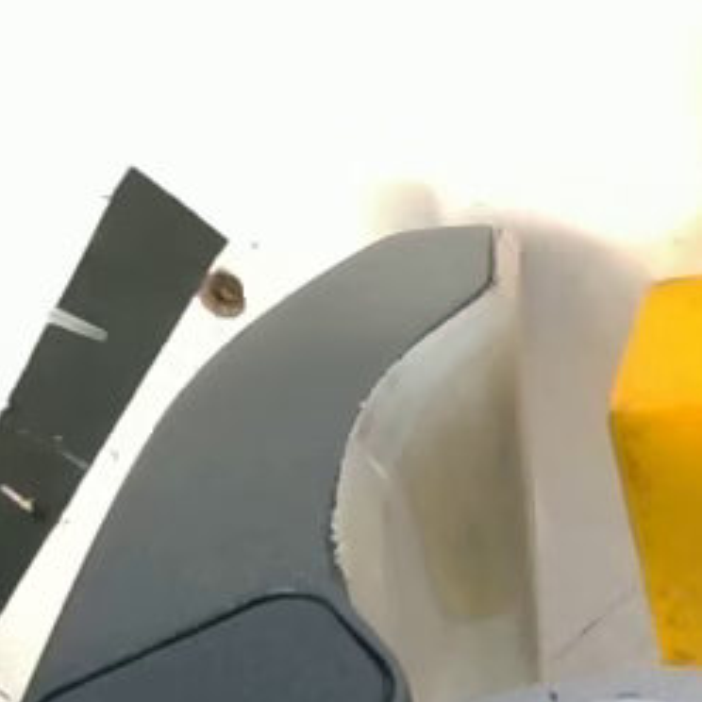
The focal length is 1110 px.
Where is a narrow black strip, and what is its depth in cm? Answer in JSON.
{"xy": [148, 259], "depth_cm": 18.8}
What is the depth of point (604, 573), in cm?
19.6
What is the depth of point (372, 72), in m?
0.164
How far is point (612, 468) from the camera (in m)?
0.185
